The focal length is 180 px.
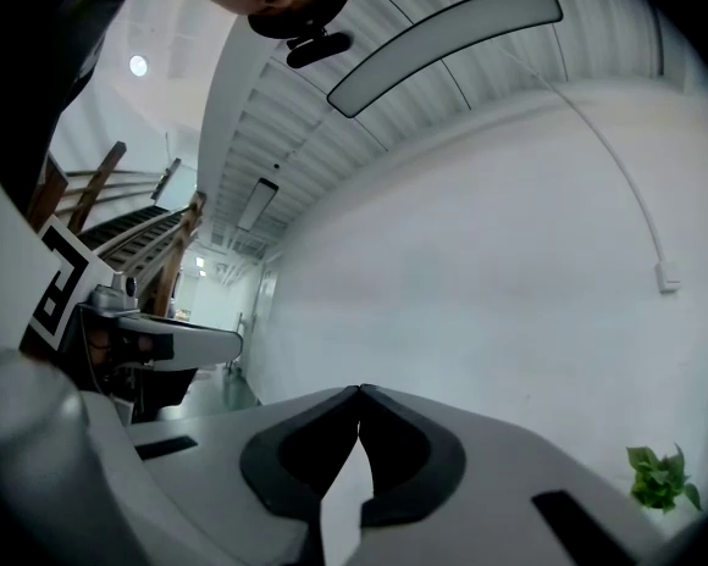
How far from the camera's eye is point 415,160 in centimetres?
110.9

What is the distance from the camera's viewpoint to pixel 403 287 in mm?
893

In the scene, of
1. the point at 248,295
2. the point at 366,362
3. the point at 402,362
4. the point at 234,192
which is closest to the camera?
the point at 402,362

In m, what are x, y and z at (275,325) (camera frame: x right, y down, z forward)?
(-0.916, 0.484, 2.021)

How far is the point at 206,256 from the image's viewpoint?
3.725 m

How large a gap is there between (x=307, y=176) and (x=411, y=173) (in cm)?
121.6

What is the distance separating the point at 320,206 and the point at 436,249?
163.2 centimetres

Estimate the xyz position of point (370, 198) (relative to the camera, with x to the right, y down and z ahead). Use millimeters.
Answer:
(124, -657, 1356)

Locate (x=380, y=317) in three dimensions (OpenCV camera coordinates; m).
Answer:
(0.136, 0.182, 0.942)

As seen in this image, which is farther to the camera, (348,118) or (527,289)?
(348,118)

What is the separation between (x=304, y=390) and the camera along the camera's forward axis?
1247 millimetres

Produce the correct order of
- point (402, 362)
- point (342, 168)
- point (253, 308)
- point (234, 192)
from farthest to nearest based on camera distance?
point (253, 308) > point (234, 192) > point (342, 168) > point (402, 362)

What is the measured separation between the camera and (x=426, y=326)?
0.736 m

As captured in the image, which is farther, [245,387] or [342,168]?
[245,387]

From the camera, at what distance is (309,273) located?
171.2cm

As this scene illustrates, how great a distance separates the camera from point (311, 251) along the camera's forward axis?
1.815 metres

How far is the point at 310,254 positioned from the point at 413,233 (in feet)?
3.795

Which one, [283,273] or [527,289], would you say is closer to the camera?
[527,289]

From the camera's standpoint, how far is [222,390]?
75.18 inches

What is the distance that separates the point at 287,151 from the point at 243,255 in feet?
8.536

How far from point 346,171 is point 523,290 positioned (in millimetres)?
1808

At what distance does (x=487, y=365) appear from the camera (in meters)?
0.511

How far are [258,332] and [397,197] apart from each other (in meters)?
2.497
